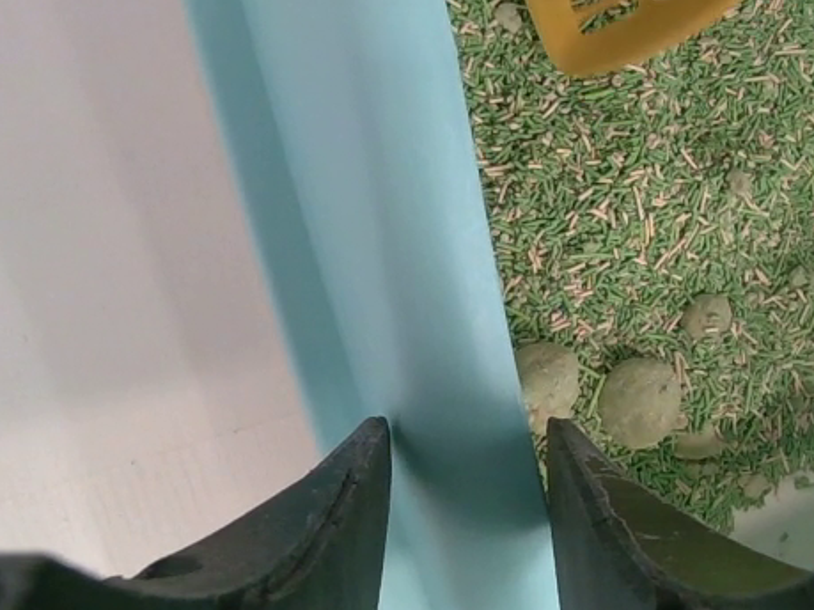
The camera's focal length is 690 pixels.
Q: Verify: TCP axis passes within 0.8 inches of the orange slotted scoop at (575,11). Write 1 for yes and 0 for no.
A: 0
Q: Quick check: fingertips to the orange slotted scoop at (575,11), along the approach axis, how far?
A: About 6.2 inches, forward only.
